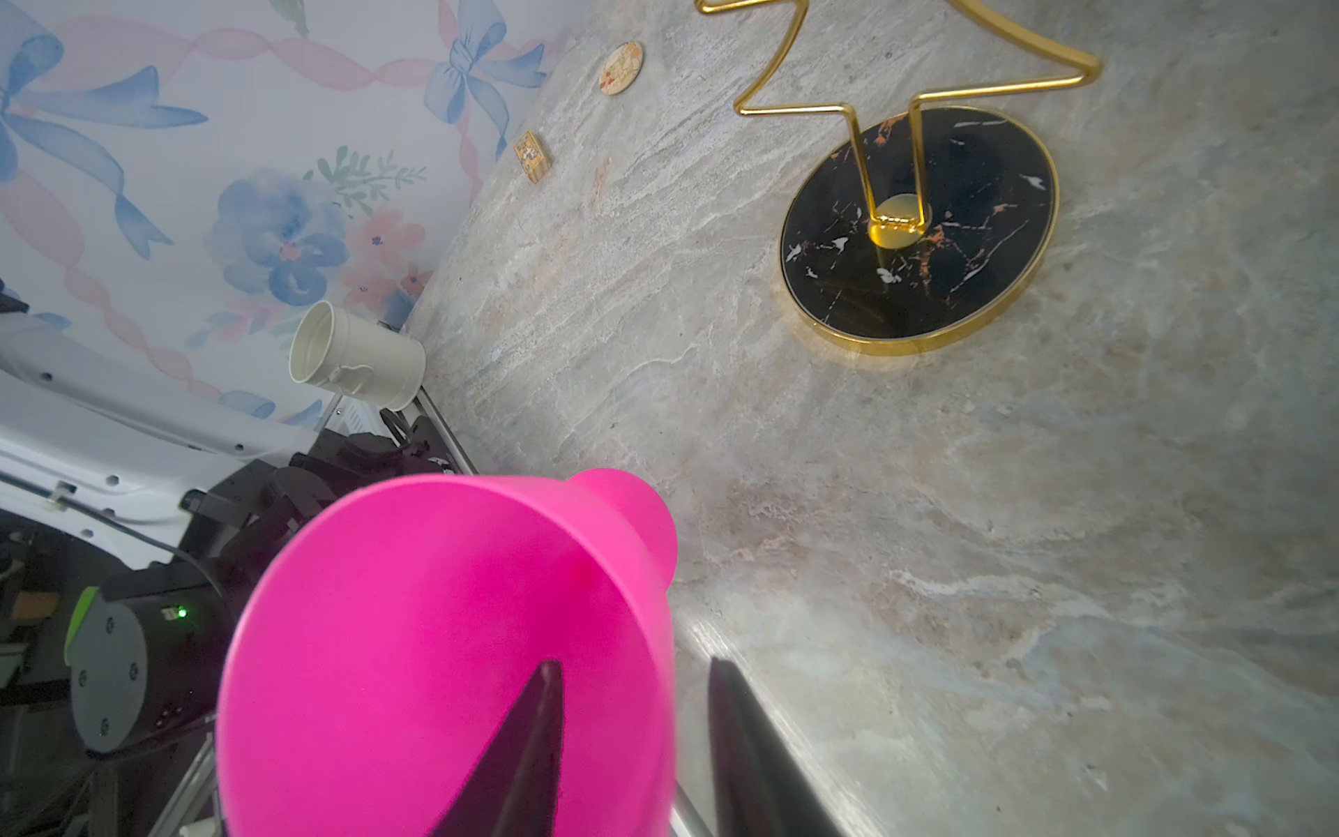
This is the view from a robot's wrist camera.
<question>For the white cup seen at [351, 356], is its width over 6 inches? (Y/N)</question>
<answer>N.</answer>
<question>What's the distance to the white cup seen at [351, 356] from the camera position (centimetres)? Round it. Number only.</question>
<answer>52</answer>
